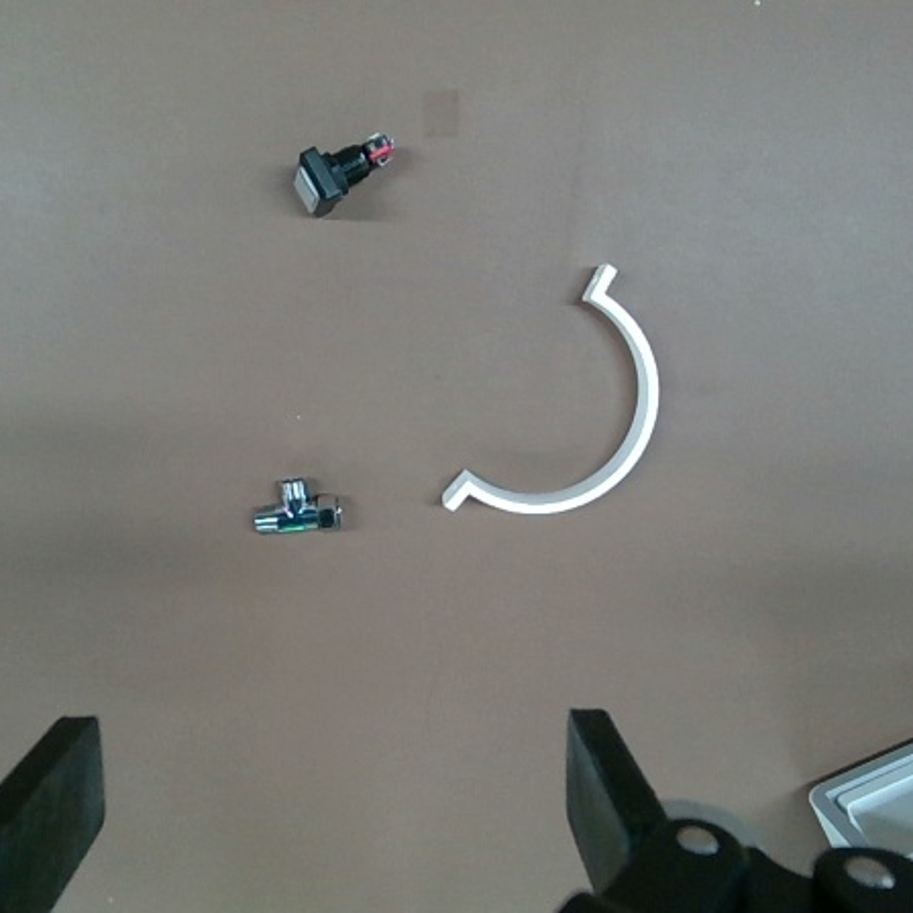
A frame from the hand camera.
The arm's lateral step to align the jaws with the white curved clip is 15.4 centimeters to the right.
Along the tool axis, the white curved clip sits beyond the tool tip by 37.4 centimeters.
